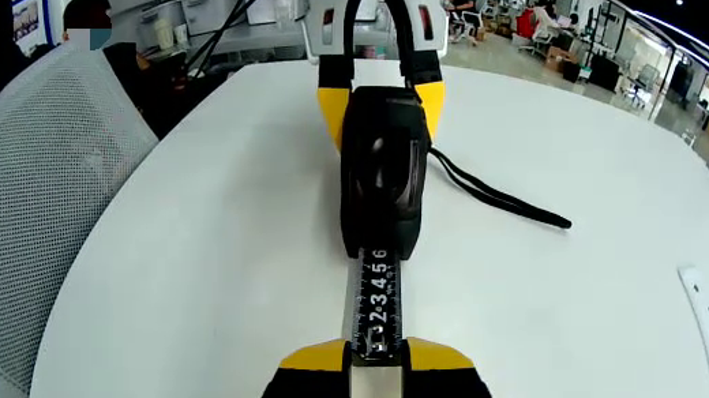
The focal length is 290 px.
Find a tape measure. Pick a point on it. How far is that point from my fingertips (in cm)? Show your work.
Where the fingertips would meet: pixel (388, 336), depth: about 12.5 cm
Tape measure: pixel (376, 337), depth: about 11.9 cm
Ahead = object depth - fingertip depth = 11.9 - 12.5 = -0.6 cm
Right of the fingertips: about -0.5 cm
Down from the fingertips: about -0.3 cm
Total distance = sqrt(ahead^2 + right^2 + down^2) = sqrt((-0.6)^2 + (-0.5)^2 + (-0.3)^2) = 0.8 cm
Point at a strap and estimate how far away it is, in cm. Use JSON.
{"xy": [481, 191], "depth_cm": 22.3}
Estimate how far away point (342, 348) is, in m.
0.095
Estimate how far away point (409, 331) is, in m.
0.141
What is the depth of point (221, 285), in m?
0.151
